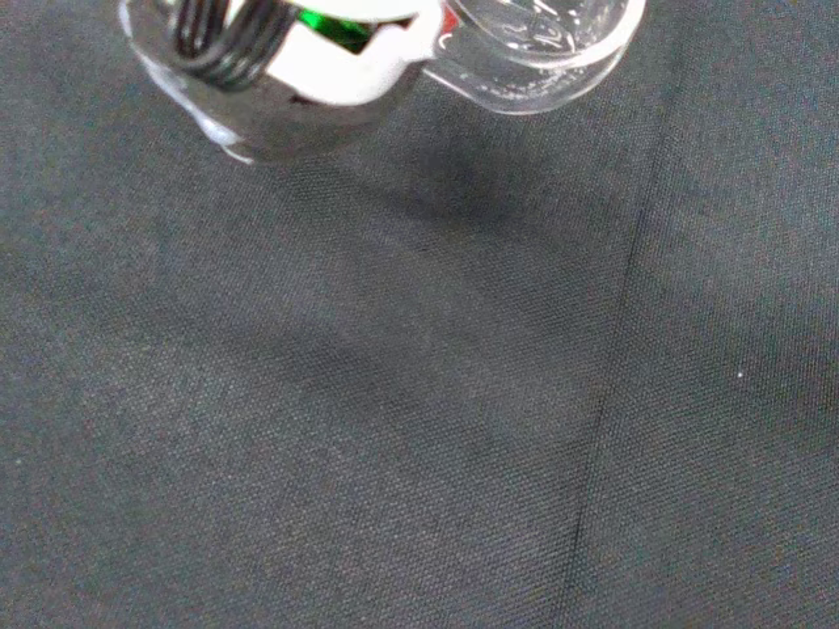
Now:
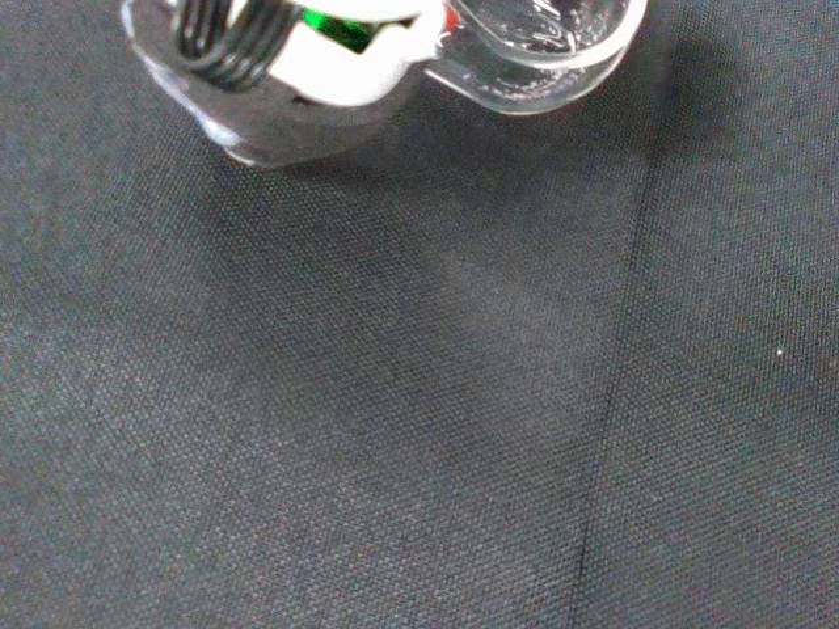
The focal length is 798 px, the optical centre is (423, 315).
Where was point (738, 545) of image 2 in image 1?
[701, 529]
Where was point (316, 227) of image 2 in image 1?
[368, 266]
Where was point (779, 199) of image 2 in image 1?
[745, 248]
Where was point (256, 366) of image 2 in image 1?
[321, 377]
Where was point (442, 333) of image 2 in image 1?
[468, 354]
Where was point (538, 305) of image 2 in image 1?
[545, 333]
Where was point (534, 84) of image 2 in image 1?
moved
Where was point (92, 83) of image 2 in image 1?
[189, 145]
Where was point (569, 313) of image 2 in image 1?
[570, 340]
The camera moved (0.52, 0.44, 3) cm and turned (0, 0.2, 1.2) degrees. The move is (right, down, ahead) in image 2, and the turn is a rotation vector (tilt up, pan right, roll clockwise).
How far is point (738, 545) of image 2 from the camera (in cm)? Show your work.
In image 1: (701, 529)
Lens distortion: small
With the camera's turn undone = (701, 529) rotated by (0, -0.2, -1.2) degrees = (702, 523)
Disparity in x = 702 - 738 = -36 px
Pixels from centre = 702 - 423 = 279 px
Depth = (focal length * move right - pixels from centre * move ahead) / disparity = (798 * 0.52 - 279 * 3) / (-36) = (414.96 - 837) / (-36) = -422.04 / (-36) = 11.7 cm
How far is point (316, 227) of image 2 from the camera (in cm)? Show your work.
In image 1: (368, 266)
Lens distortion: small
With the camera's turn undone = (368, 266) rotated by (0, -0.2, -1.2) degrees = (364, 267)
Disparity in x = 364 - 316 = 48 px
Pixels from centre = 364 - 423 = -59 px
Depth = (focal length * move right - pixels from centre * move ahead) / disparity = (798 * 0.52 - (-59) * 3) / 48 = (414.96 - (-177)) / 48 = 591.96 / 48 = 12.3 cm
